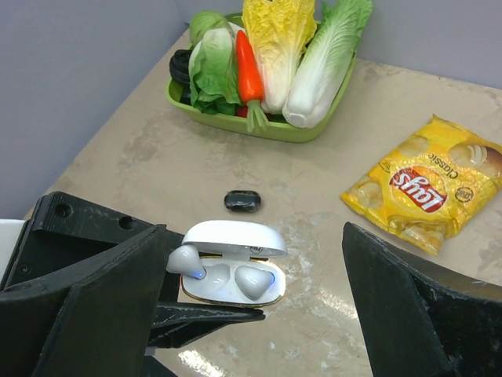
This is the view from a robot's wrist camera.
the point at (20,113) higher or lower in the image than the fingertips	higher
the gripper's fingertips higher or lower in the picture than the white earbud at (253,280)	higher
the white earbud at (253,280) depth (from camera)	151 millimeters
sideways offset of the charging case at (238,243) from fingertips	8 millimeters left
